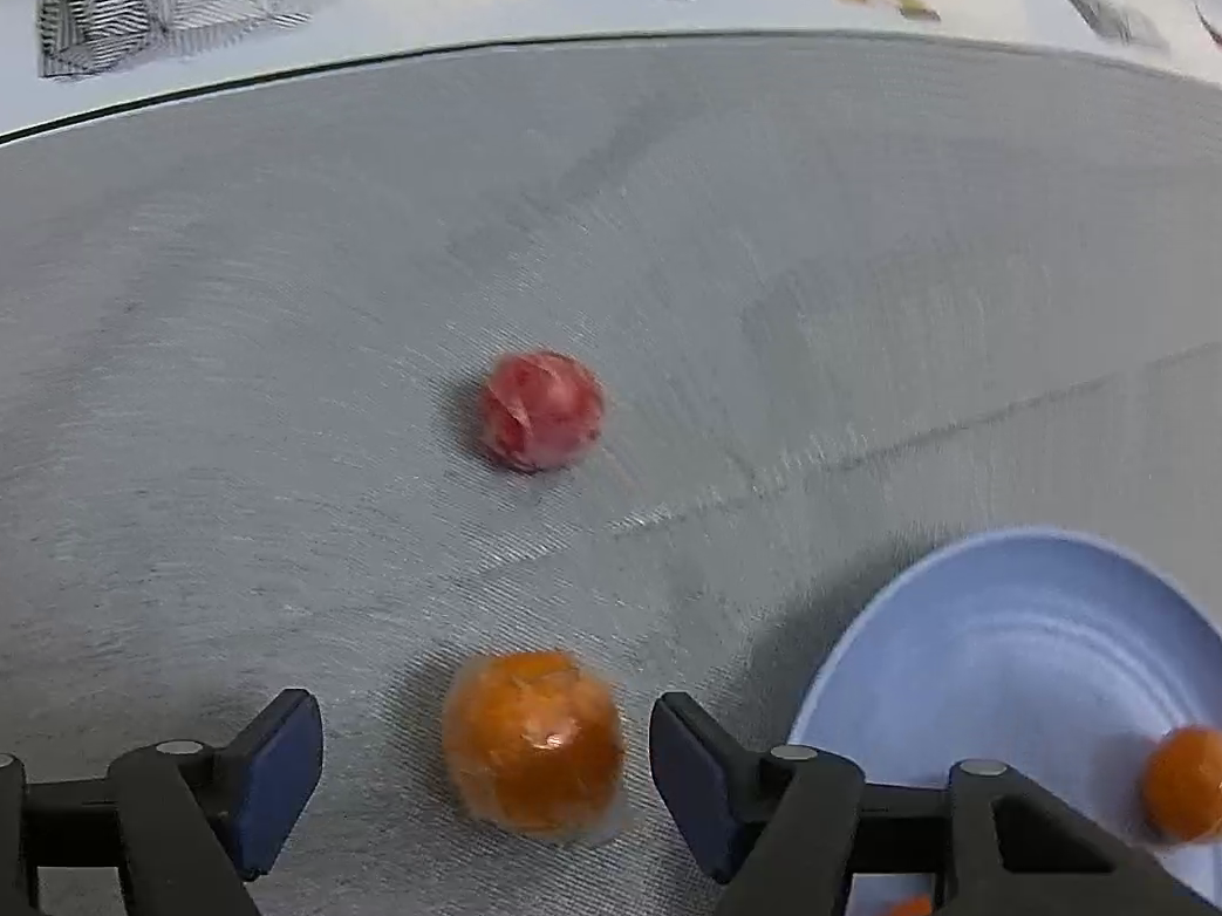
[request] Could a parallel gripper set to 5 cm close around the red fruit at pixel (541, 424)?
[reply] Yes.
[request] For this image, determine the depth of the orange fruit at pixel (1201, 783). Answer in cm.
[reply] Approx. 17.7 cm.
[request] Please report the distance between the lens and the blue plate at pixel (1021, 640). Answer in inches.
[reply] Approx. 8.5 in.
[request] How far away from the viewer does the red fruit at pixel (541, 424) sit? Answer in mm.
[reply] Approx. 217 mm.
